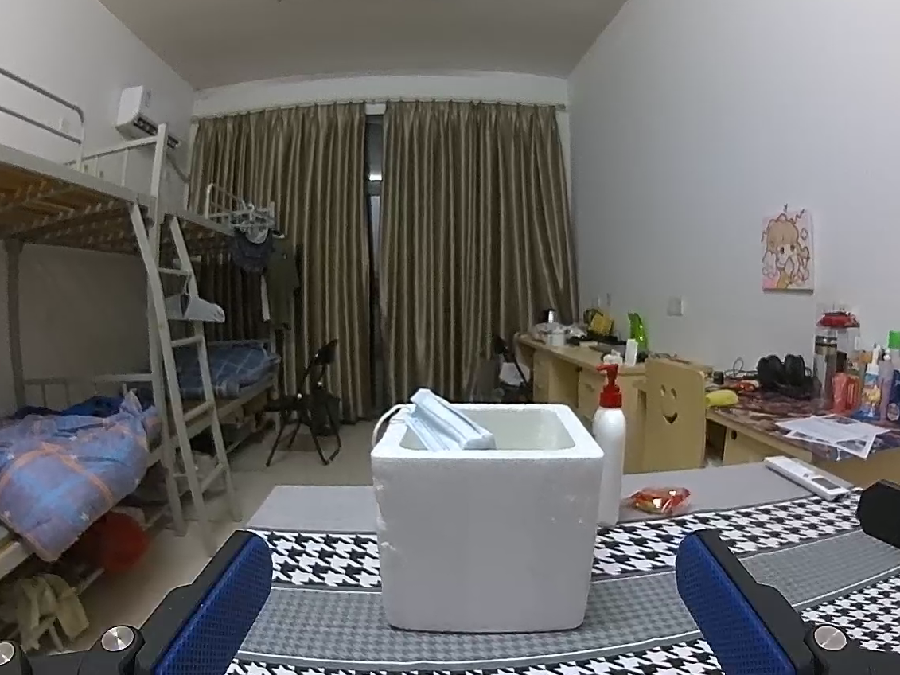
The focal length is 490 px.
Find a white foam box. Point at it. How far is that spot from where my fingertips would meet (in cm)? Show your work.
Where the fingertips would meet: pixel (471, 518), depth ≈ 13.1 cm
White foam box: pixel (488, 538), depth ≈ 35.6 cm
Forward = object depth - fingertip depth = 35.6 - 13.1 = 22.5 cm
Right of the fingertips ≈ 1.2 cm
Down from the fingertips ≈ 7.6 cm
Total distance = √(forward² + right² + down²) = √(22.5² + 1.2² + 7.6²) = 23.8 cm
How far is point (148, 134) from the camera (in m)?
2.643
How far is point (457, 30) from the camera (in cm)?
296.9
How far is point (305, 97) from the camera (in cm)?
352.8
